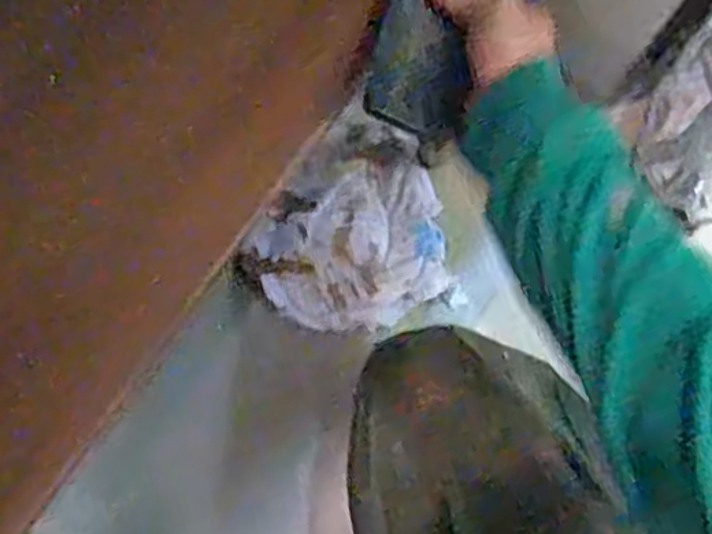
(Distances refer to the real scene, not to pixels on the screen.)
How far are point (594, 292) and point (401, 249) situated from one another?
12.39 inches

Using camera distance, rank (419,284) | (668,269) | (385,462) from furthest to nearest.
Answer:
(419,284), (385,462), (668,269)

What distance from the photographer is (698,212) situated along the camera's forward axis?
0.730 m

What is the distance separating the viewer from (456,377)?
593 mm

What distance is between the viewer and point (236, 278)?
2.374ft

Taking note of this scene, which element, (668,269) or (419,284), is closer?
(668,269)

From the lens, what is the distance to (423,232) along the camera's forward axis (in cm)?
72.8

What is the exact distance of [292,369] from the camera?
716mm

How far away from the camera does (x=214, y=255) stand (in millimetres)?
725

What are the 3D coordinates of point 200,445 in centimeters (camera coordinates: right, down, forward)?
(-12.6, 14.5, 70.2)

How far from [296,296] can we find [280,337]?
0.121 feet

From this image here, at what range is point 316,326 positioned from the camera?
0.721 metres

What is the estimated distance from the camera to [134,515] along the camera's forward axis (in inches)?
27.10

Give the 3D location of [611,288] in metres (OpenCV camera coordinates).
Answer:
(0.121, 0.010, 0.418)

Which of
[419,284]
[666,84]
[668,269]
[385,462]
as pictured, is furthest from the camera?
[419,284]

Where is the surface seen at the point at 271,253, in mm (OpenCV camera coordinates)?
(-71, -11, 727)

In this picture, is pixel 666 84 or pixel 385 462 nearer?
pixel 385 462

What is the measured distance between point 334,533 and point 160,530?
0.454 ft

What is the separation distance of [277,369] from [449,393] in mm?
185

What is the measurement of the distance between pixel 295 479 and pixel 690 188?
1.310 feet

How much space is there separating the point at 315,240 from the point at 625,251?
1.149 ft

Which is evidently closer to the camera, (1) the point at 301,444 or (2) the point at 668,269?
(2) the point at 668,269

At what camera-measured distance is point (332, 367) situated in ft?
2.353
